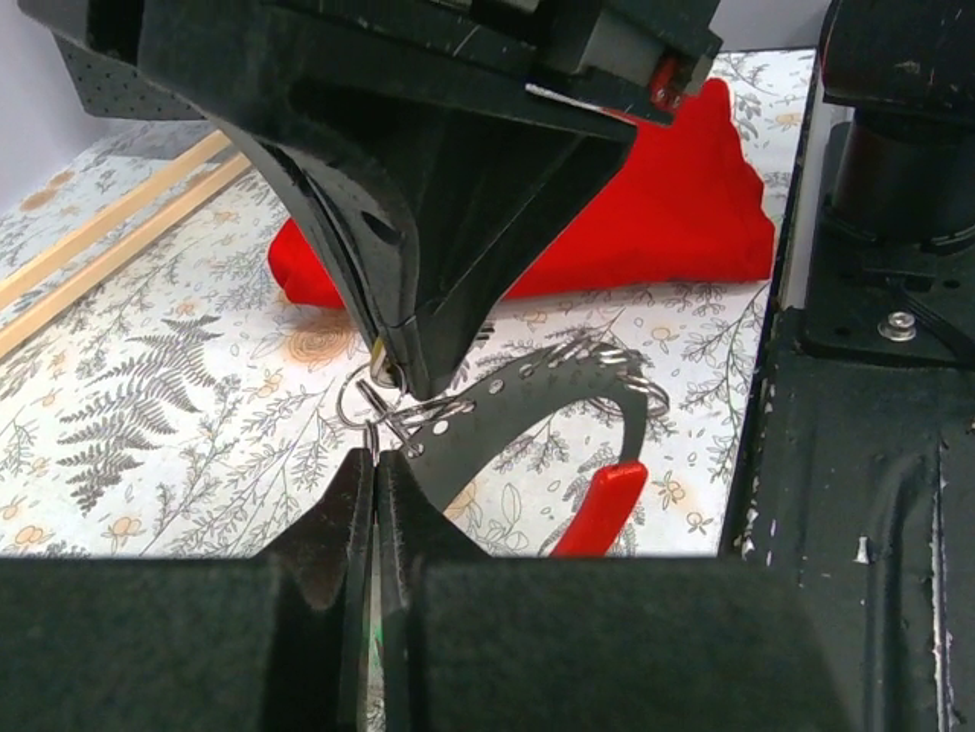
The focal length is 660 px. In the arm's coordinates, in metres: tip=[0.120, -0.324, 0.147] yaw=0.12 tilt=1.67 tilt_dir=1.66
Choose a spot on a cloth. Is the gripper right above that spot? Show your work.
Cloth: at (657, 197)
Going straight down, the gripper lands at: (475, 683)
Gap right in the picture: about 0.127 m
Gap up in the picture: about 0.220 m
Picture right, in the arm's axes = (cos(yaw), sin(yaw)) = (cos(0.12), sin(0.12)) = (0.993, 0.120)
Picture up, in the arm's axes = (-sin(yaw), cos(yaw)) = (-0.120, 0.993)
Move = gap right * picture right + gap up * picture up = 0.127 * (0.993, 0.120) + 0.220 * (-0.120, 0.993) = (0.100, 0.234) m
Goal = tip + move = (0.120, -0.324) + (0.100, 0.234) = (0.220, -0.090) m
Distance to move = sqrt(0.100^2 + 0.234^2) = 0.254 m
Lined up (within 0.02 m)? 0.254 >= 0.02, so no
